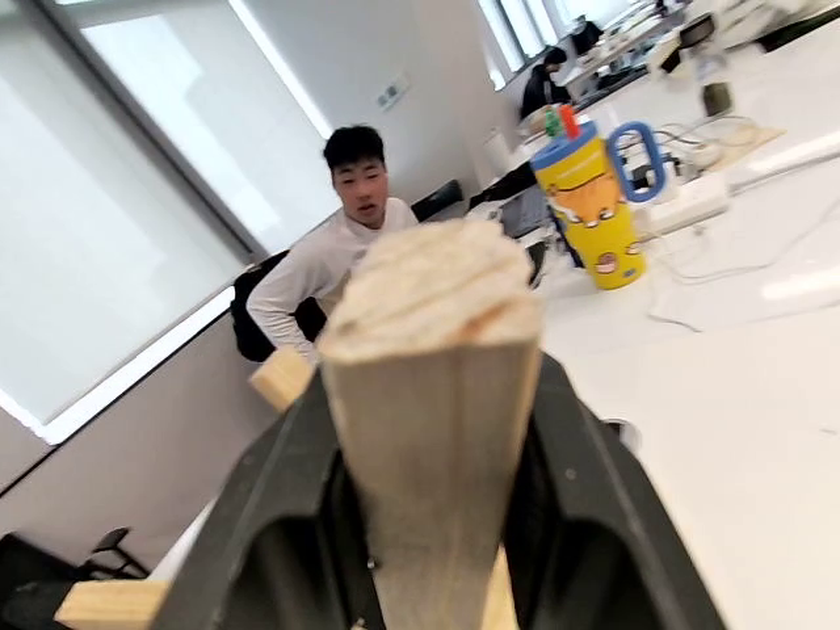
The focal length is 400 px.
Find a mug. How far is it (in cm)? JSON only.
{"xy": [579, 171], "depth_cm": 46.9}
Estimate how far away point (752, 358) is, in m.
0.34
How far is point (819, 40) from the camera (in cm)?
79.6
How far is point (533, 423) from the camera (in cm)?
6.3
